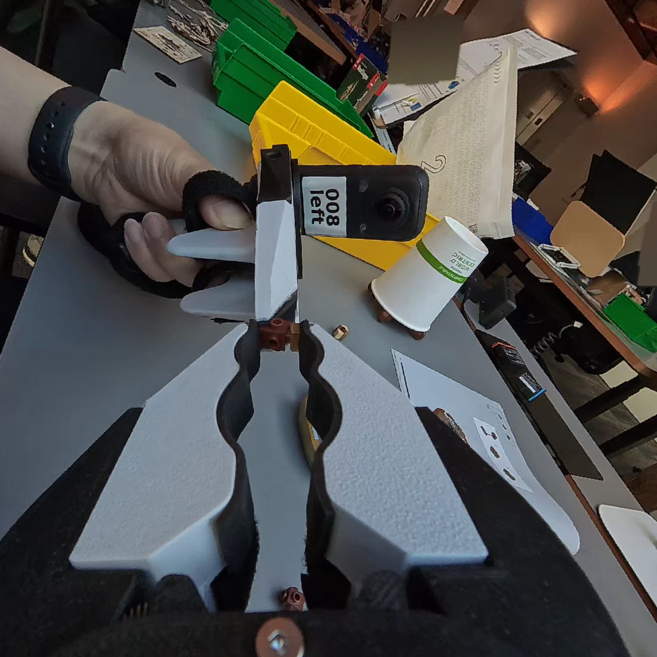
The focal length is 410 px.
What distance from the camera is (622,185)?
6.275 ft

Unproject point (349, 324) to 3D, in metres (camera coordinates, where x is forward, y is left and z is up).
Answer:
(0.456, -0.020, 0.002)

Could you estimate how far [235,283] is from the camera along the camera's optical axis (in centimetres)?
21.4

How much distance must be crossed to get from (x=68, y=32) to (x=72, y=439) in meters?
1.050

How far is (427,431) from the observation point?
0.089 m

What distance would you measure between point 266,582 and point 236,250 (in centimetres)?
17.2

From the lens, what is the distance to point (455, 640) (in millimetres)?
49

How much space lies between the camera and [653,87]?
5505 mm

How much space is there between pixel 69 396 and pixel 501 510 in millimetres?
221

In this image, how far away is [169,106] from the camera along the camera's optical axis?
1.915 ft

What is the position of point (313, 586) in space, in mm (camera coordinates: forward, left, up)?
(217, 9, -145)

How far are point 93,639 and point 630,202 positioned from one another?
7.573 ft

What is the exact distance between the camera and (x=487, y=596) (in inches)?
2.30

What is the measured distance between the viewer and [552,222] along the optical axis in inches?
212.57

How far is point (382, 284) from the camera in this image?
0.505 metres

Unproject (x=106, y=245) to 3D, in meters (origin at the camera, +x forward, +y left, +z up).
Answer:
(0.291, 0.166, 0.060)

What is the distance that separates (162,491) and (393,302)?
1.441ft
